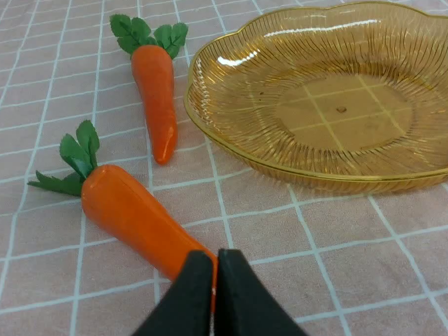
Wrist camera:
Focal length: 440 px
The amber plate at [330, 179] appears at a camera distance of 26.0 cm.
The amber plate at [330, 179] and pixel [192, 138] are 13.5 cm apart.
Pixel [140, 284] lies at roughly 25.8 cm from the camera.
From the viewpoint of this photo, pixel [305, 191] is 29.9 cm away.
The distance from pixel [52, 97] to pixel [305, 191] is 27.2 cm.
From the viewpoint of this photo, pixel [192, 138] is 35.8 cm away.
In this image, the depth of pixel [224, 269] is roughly 10.2 cm.
